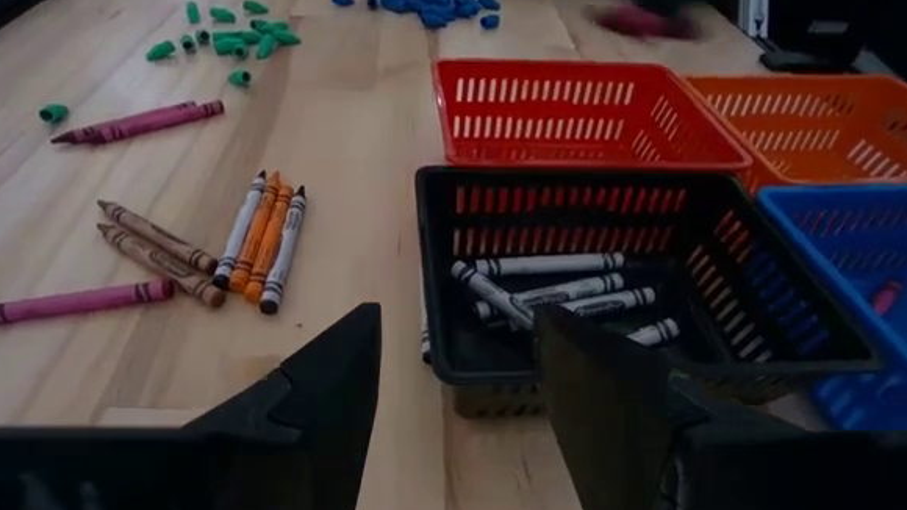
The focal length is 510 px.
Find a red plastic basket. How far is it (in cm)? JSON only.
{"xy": [530, 111], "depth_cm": 33.5}
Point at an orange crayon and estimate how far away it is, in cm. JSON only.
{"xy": [272, 230], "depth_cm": 26.9}
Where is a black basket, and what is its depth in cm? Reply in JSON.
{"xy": [770, 337], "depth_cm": 21.2}
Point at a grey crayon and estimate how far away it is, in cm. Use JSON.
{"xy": [272, 291], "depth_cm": 23.9}
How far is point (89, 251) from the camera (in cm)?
26.2
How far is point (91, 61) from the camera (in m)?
0.414
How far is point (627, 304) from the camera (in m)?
0.246
